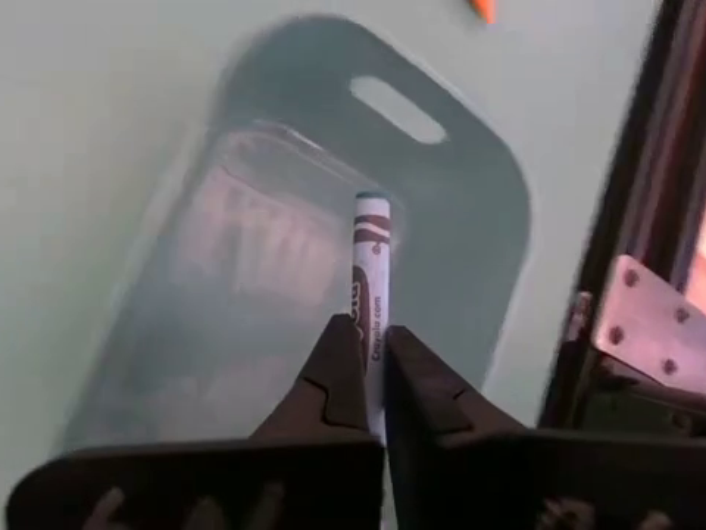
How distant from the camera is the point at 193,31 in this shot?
0.158 meters

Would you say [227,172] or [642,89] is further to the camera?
[642,89]

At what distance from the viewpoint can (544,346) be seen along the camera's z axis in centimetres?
25.1

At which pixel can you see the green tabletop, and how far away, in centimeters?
(13, 175), 13.2 centimeters

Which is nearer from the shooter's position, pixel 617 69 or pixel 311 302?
pixel 311 302

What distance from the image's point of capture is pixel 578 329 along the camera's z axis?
0.245 metres

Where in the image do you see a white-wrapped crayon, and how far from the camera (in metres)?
(369, 287), 0.120 metres

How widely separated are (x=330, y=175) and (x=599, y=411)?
0.157 metres

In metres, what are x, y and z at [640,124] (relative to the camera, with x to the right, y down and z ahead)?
(0.167, -0.082, 0.284)

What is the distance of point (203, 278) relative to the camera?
0.163 m

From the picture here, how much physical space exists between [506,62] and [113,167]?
18.9 centimetres

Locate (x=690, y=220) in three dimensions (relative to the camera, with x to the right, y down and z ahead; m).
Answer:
(0.194, -0.026, 0.281)

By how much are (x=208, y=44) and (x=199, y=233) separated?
65mm

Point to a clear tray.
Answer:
(291,175)

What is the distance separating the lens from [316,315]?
0.614ft

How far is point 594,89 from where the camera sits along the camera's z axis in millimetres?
273

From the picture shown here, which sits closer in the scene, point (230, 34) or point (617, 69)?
point (230, 34)

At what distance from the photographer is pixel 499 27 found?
23.5 centimetres

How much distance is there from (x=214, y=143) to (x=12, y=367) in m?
0.093

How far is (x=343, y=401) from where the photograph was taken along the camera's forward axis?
0.227 ft
